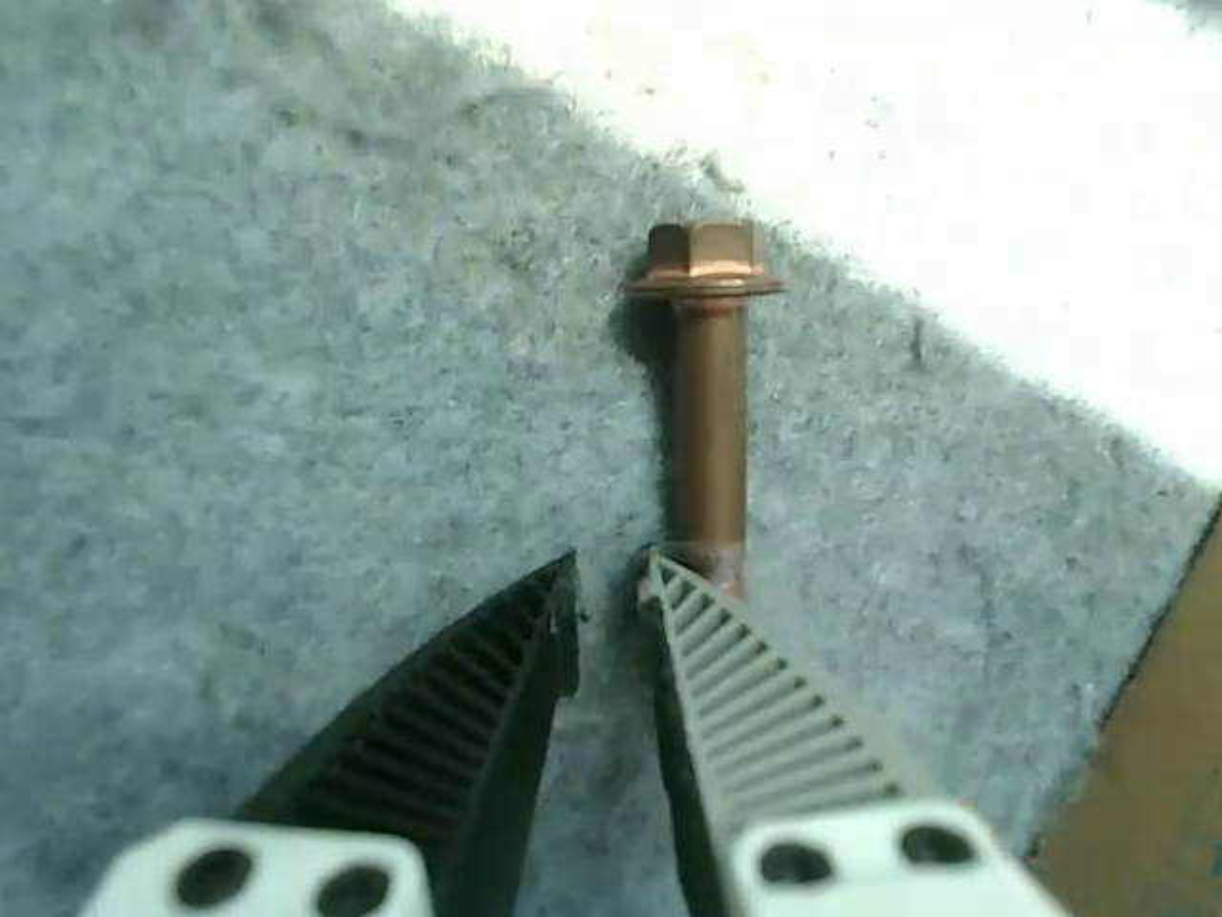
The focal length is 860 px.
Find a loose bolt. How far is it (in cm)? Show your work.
Position in the image: (707, 402)
Endpoints: (672, 528), (713, 222)
Apparent size = √((713 - 672)² + (528 - 222)²) = 309 px
Physical size ≈ 4.3 cm
Depth = focal length · physical size / apparent size = 860 · 4.3 / 309 = 12.0 cm
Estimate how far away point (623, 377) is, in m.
0.120
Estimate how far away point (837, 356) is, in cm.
13.2
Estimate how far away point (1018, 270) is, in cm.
14.4
